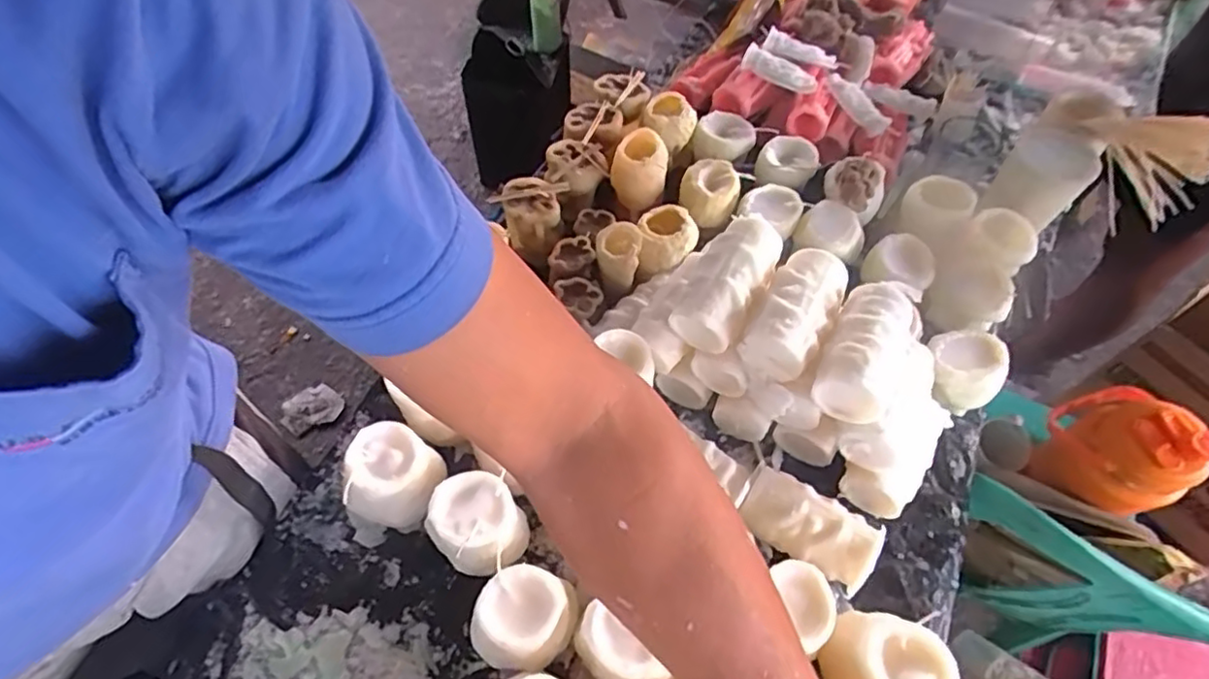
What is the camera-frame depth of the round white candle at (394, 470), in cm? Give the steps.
Edges: (412, 430), (363, 520)
Actual size across the line of sight ≈ 9.0 cm
Size in the image = √((412 - 363)² + (520 - 430)²) = 102 px
Focal length ≈ 640 px
Depth = focal length · actual size / size in the image = 640 · 9.0 / 102 = 56.5 cm
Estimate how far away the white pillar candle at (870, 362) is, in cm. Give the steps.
Edges: (896, 287), (835, 419)
Actual size across the line of sight ≈ 12.5 cm
Size in the image = √((896 - 835)² + (419 - 287)²) = 145 px
Depth = focal length · actual size / size in the image = 640 · 12.5 / 145 = 55.2 cm
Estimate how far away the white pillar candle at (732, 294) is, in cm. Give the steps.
Edges: (760, 216), (693, 348)
Actual size across the line of sight ≈ 13.3 cm
Size in the image = √((760 - 693)² + (348 - 216)²) = 148 px
Depth = focal length · actual size / size in the image = 640 · 13.3 / 148 = 57.5 cm
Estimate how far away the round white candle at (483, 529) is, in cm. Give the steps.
Edges: (451, 476), (507, 565)
Actual size across the line of sight ≈ 9.0 cm
Size in the image = √((507 - 451)² + (565 - 476)²) = 105 px
Depth = focal length · actual size / size in the image = 640 · 9.0 / 105 = 54.9 cm
